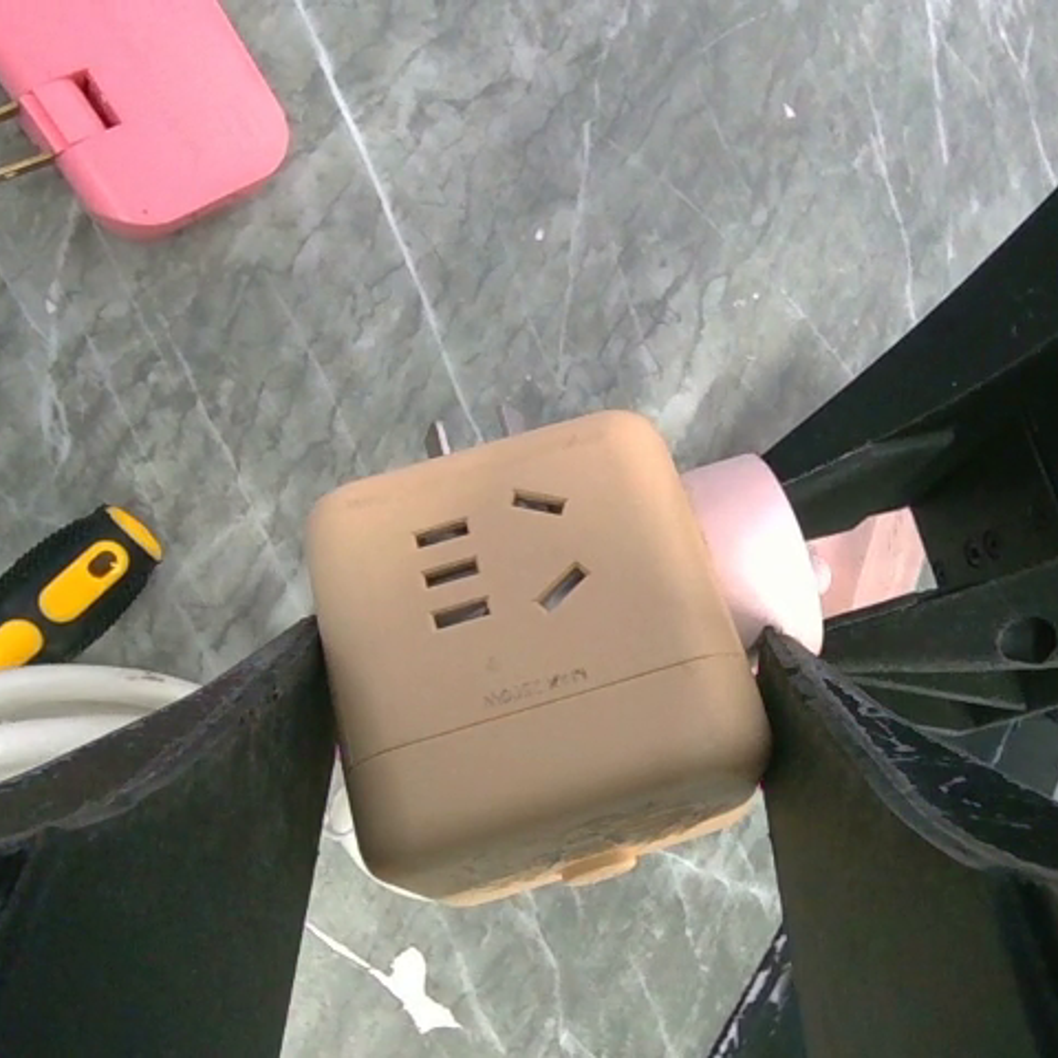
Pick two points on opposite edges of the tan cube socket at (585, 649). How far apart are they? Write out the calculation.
Real size ~ 5.4 cm
Opposite edges: (337, 720), (725, 610)
Size in pixels = sqrt((725 - 337)**2 + (720 - 610)**2) = 403 px
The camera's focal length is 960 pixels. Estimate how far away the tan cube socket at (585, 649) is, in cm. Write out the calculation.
Distance from the camera = focal length * real size / size in pixels = 960 * 5.4 / 403 = 12.9 cm
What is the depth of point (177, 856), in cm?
8.6
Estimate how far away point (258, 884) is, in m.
0.108
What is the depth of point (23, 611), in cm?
21.4
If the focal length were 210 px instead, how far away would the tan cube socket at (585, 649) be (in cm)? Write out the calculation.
Distance from the camera = focal length * real size / size in pixels = 210 * 5.4 / 403 = 2.8 cm
